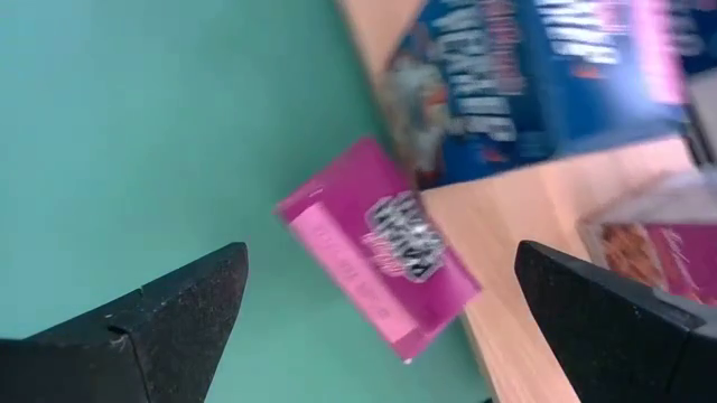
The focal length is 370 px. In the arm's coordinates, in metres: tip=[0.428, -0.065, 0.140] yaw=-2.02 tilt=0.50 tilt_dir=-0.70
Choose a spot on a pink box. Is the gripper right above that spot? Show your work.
Pink box: at (356, 218)
Spot straight below the gripper: (384, 262)
Offset right in the picture ≈ -0.011 m
Offset up in the picture ≈ 0.015 m
Picture right, in the arm's axes = (cos(yaw), sin(yaw)) = (cos(-2.02), sin(-2.02)) = (-0.434, -0.901)
Picture up, in the arm's axes = (-sin(yaw), cos(yaw)) = (0.901, -0.434)
Move = offset right × picture right + offset up × picture up = -0.011 × (-0.434, -0.901) + 0.015 × (0.901, -0.434) = (0.018, 0.003) m
Goal = tip + move = (0.428, -0.065) + (0.018, 0.003) = (0.446, -0.062) m
Length of the move = √(0.018² + 0.003²) = 0.018 m
Lined up (within 0.02 m)? 0.018 < 0.02, so yes
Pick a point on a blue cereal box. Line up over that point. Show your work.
Blue cereal box: at (531, 82)
Spot straight below the gripper: (384, 262)
Offset right in the picture ≈ 0.034 m
Offset up in the picture ≈ 0.051 m
Picture right, in the arm's axes = (cos(yaw), sin(yaw)) = (cos(-2.02), sin(-2.02)) = (-0.434, -0.901)
Picture up, in the arm's axes = (-sin(yaw), cos(yaw)) = (0.901, -0.434)
Move = offset right × picture right + offset up × picture up = 0.034 × (-0.434, -0.901) + 0.051 × (0.901, -0.434) = (0.031, -0.053) m
Goal = tip + move = (0.428, -0.065) + (0.031, -0.053) = (0.459, -0.118) m
Length of the move = √(0.031² + (-0.053)²) = 0.061 m
Lined up before moving (within 0.02 m)? 0.061 ≥ 0.02, so no
